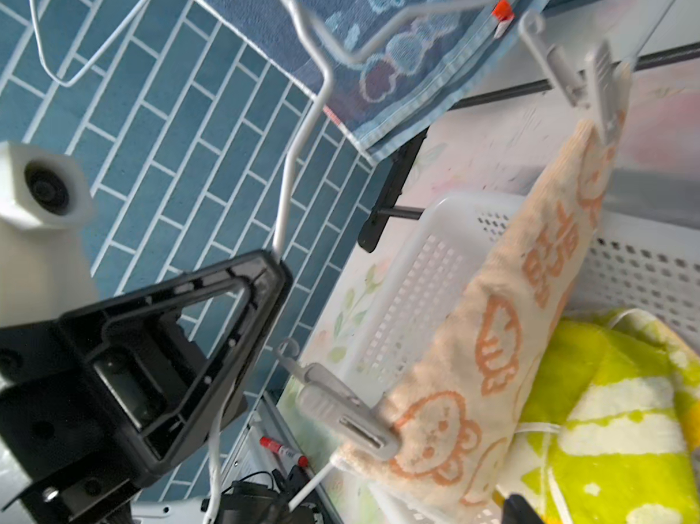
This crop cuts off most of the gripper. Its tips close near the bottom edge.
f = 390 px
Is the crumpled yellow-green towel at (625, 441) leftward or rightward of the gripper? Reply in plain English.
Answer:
That's right.
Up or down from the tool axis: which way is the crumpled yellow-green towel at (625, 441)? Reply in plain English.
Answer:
Go down.
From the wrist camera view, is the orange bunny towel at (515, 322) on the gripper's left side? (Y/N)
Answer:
N
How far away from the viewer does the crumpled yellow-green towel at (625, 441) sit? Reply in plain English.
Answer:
Around 259 millimeters.
